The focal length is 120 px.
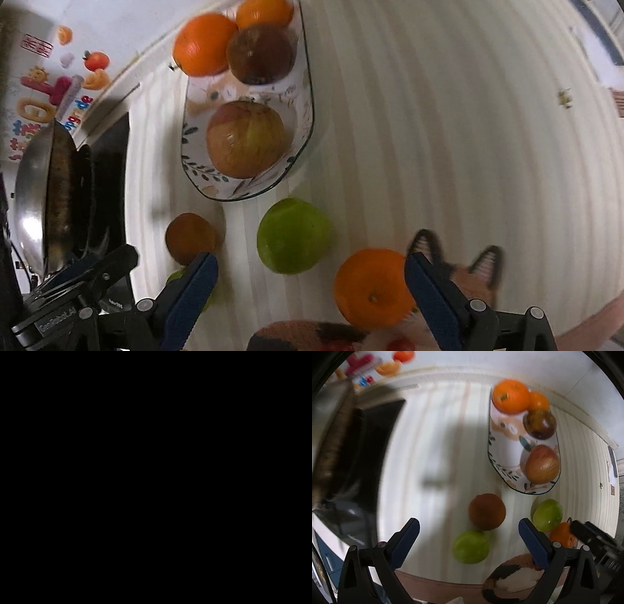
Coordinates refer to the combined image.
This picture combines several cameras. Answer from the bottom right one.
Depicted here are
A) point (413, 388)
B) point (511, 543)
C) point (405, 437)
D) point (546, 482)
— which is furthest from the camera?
point (413, 388)

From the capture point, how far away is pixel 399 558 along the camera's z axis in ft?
0.190

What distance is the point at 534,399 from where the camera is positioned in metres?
0.192

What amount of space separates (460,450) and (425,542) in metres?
0.181

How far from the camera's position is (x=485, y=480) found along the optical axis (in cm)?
21.0

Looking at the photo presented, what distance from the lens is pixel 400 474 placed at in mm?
205

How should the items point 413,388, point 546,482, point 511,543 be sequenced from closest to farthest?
point 546,482, point 511,543, point 413,388

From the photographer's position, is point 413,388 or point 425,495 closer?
point 425,495

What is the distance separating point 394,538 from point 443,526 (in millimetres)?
135

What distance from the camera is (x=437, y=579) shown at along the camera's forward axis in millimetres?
172

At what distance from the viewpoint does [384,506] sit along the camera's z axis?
0.635 ft

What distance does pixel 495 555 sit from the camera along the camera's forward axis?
0.187 metres

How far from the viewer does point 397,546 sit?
6.0 centimetres

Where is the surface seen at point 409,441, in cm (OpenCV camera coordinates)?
(-11.7, -7.4, 21.7)

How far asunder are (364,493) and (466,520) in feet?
0.736

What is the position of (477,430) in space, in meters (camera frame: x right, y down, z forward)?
(0.018, -0.092, 0.225)

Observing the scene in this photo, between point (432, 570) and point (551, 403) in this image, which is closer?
point (432, 570)

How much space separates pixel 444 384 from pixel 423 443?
185 mm

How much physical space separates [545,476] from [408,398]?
1.132 ft

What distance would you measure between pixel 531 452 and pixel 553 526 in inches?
5.15

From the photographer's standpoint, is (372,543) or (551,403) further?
(551,403)

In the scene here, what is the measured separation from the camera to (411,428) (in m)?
0.222

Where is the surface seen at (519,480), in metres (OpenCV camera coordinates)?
(0.089, 0.005, 0.198)
